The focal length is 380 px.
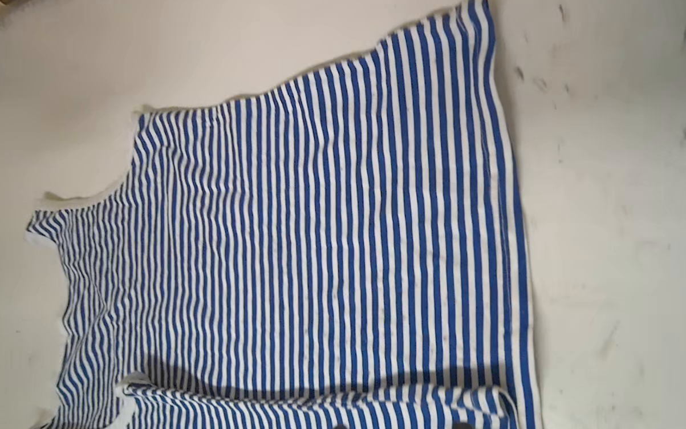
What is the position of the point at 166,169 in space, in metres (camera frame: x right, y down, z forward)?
(-0.158, -0.038, 0.383)

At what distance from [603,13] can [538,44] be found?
35 millimetres

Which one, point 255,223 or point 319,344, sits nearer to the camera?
point 319,344

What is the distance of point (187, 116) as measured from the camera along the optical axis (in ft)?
1.217

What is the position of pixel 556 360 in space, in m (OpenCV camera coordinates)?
(0.122, 0.078, 0.198)

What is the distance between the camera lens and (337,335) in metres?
0.276

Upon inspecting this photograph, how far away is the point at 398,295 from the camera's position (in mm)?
252

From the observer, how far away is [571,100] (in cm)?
20.1

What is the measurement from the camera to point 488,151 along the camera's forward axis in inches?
8.81

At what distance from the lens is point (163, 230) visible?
384 millimetres

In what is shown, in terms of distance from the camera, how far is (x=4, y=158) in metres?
0.564

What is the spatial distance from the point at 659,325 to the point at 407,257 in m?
0.144

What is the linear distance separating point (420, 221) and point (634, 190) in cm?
12.1

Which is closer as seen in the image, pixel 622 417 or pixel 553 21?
pixel 622 417

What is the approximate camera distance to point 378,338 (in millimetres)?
258

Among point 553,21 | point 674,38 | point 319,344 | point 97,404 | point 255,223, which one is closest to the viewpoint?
point 674,38

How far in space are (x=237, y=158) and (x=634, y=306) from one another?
298 mm

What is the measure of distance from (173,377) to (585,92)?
15.35 inches

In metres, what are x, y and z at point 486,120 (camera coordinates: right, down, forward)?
(0.089, -0.054, 0.225)

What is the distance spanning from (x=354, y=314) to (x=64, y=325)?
378 mm

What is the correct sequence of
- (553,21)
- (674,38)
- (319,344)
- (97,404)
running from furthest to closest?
(97,404) > (319,344) > (553,21) > (674,38)

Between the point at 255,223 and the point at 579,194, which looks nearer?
the point at 579,194

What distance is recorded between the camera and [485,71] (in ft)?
0.743
